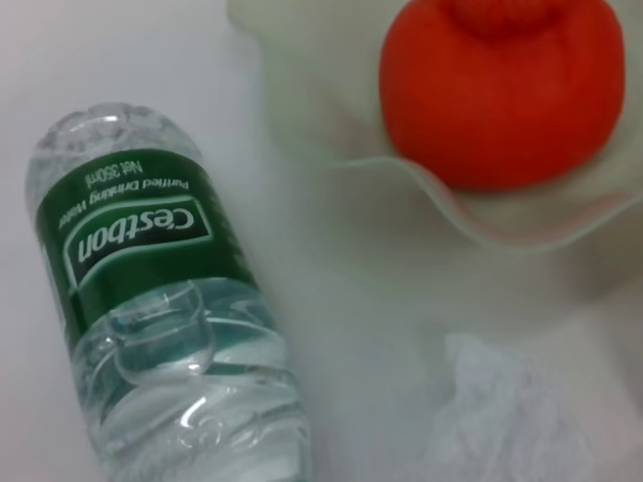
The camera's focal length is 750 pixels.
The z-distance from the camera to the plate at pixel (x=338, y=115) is 28.9 centimetres.
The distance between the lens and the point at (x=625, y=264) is 26.1 centimetres.
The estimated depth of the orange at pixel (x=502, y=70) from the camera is 24.8 centimetres.
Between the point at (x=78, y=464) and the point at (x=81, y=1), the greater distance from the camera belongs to the point at (x=81, y=1).
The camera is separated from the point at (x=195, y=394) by 19.6 centimetres.
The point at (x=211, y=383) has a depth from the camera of 19.8 centimetres.
